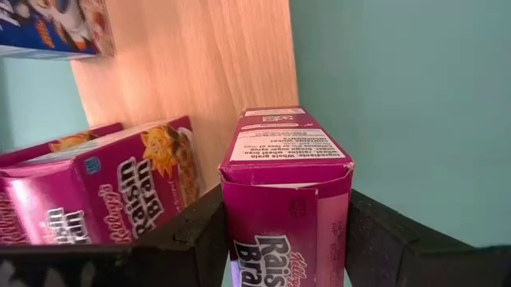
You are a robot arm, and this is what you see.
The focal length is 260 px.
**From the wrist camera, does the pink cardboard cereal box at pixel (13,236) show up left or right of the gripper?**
Looks like left.

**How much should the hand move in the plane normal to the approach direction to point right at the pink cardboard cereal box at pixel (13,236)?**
Move the gripper 14.7 cm left and 4.1 cm down.

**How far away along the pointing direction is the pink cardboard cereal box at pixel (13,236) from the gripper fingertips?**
Estimated 2.1 cm.

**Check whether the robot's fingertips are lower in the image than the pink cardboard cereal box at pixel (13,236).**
No.

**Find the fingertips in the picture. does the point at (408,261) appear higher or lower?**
The point at (408,261) is lower in the picture.

